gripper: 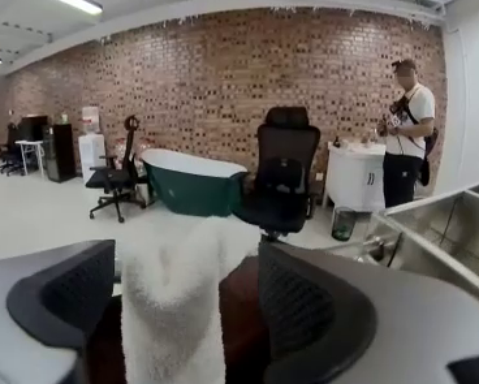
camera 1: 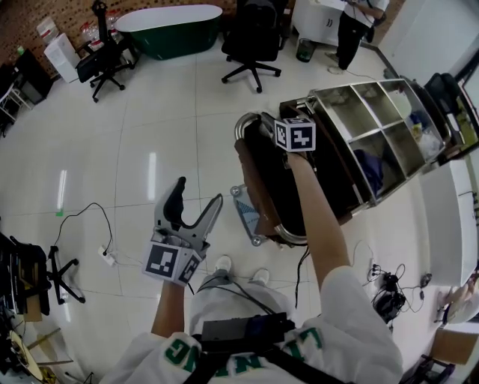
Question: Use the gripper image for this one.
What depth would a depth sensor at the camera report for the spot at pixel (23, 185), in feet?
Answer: 7.1 feet.

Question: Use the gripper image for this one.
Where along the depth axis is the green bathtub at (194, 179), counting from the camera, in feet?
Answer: 6.6 feet.

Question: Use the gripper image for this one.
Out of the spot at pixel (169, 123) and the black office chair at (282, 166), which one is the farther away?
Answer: The spot at pixel (169, 123).

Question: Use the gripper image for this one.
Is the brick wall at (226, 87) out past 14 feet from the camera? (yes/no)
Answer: No.

